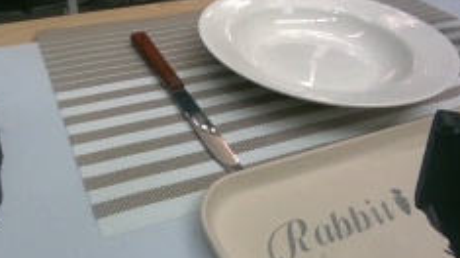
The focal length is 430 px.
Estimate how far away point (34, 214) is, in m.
0.246
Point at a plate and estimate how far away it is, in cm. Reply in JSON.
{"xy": [322, 43], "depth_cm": 40.9}
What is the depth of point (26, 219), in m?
0.243
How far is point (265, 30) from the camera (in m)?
0.415
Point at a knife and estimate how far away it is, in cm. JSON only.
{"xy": [206, 131], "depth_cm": 30.5}
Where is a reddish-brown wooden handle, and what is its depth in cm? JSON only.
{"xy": [149, 53], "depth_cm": 38.1}
